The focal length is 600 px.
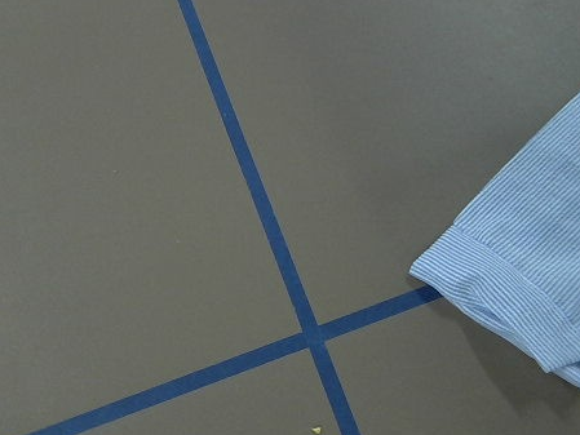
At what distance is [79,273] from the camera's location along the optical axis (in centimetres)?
38.6

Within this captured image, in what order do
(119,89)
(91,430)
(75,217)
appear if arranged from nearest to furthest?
(91,430), (75,217), (119,89)

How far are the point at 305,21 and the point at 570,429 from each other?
32.0 cm

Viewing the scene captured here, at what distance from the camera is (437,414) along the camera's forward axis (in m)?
0.35

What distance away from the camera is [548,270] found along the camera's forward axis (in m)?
0.37

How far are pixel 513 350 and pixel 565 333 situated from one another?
31mm

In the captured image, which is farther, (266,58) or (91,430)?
(266,58)

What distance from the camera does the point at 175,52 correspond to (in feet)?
1.45

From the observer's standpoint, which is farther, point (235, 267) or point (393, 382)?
point (235, 267)

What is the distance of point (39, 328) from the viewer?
0.37 meters

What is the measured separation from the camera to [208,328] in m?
0.37

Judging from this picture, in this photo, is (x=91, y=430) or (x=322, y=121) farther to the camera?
(x=322, y=121)

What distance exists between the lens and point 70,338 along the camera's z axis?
14.61 inches

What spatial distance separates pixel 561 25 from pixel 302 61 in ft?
0.62

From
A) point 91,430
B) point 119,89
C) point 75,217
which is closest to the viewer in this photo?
point 91,430

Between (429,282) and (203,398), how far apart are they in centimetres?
15.3

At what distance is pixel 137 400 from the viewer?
358 mm

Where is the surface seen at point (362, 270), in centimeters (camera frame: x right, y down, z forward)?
(4.5, 3.3, 38.1)

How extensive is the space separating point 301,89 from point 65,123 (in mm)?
171

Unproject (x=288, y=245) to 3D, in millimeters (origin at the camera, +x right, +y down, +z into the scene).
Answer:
(-1, 18, 388)

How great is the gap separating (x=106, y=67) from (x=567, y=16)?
0.34 meters

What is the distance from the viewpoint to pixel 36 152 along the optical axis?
41.6 cm

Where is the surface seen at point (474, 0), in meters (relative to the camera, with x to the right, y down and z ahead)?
(0.137, -0.161, 0.448)
